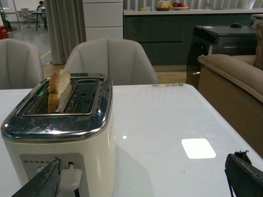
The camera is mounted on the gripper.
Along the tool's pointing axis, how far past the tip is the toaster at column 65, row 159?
11.8cm from the fingertips.
